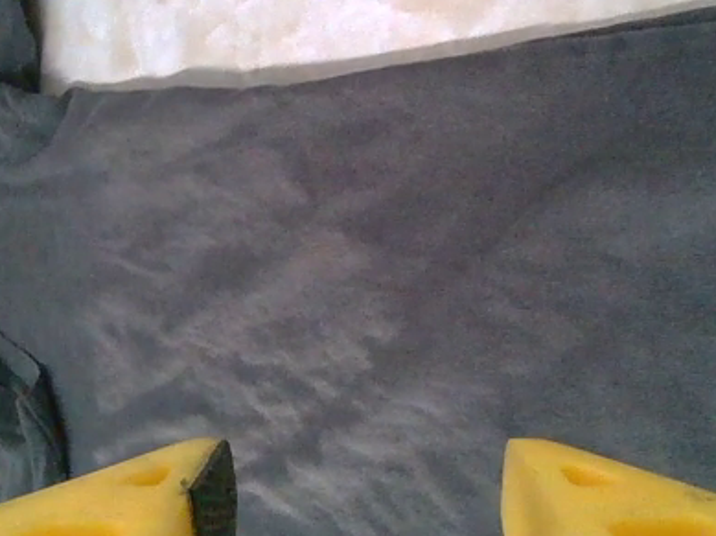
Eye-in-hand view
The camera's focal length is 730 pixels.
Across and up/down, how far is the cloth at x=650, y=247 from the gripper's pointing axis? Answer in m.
right by 0.075 meters / down by 0.021 meters
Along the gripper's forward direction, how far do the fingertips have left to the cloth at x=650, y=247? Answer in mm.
96 millimeters
